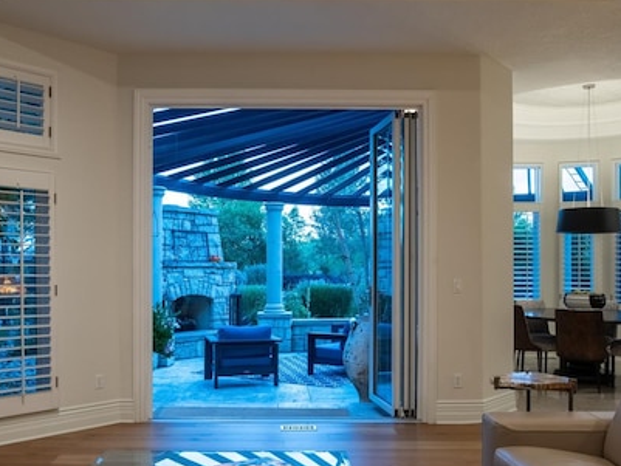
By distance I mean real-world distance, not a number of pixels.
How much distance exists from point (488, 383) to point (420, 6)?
313cm

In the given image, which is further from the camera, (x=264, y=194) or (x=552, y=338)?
(x=264, y=194)

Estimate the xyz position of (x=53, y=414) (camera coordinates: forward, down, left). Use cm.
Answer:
(448, 147, 209)

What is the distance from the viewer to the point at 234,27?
4479 mm

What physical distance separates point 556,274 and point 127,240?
639 cm

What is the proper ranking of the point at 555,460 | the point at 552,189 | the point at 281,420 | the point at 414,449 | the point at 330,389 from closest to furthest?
the point at 555,460 → the point at 414,449 → the point at 281,420 → the point at 330,389 → the point at 552,189

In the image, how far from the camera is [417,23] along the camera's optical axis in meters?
4.50

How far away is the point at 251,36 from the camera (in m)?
4.66

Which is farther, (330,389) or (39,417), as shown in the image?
(330,389)

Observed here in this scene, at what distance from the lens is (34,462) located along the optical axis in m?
3.78

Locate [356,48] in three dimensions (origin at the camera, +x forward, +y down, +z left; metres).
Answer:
(4.94, -1.53, -0.38)

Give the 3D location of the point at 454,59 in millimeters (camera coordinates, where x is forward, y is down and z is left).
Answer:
(5168, -1491, -1238)

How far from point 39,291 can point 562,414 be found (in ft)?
12.5

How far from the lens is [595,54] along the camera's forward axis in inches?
201

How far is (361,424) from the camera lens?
484cm

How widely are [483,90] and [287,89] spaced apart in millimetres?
1713

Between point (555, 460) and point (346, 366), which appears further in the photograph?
point (346, 366)

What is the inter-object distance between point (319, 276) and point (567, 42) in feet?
37.2

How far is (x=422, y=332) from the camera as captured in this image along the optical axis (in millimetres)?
5035

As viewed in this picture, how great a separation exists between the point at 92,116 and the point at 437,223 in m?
3.10

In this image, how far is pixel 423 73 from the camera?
5158 millimetres

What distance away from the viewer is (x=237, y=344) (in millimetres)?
7139

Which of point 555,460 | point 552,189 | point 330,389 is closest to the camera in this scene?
point 555,460
